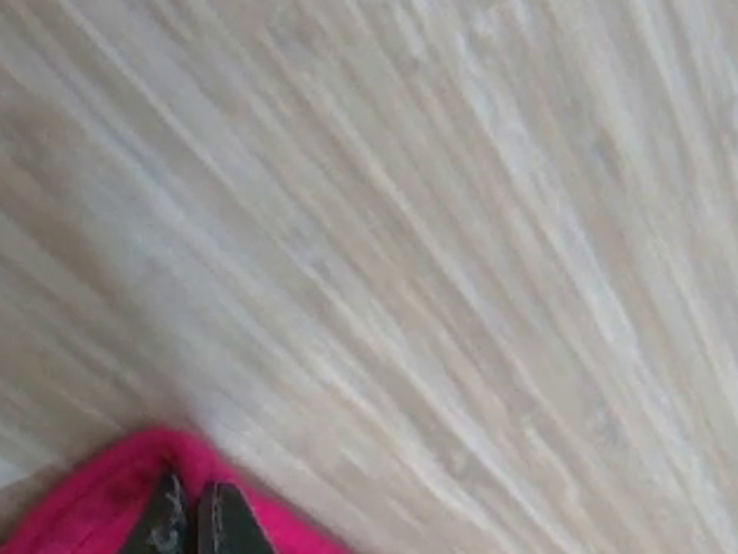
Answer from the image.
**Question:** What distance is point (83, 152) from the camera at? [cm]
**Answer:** Roughly 11.4 cm from the viewpoint.

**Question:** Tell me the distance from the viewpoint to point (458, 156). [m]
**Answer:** I'd say 0.146 m.

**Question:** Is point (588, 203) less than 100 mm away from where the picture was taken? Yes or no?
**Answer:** No.

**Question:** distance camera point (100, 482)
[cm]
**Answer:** Somewhere near 13.8 cm.

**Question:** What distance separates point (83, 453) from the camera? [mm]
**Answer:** The depth is 137 mm.

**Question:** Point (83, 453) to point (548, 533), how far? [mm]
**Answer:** Somewhere around 121 mm.

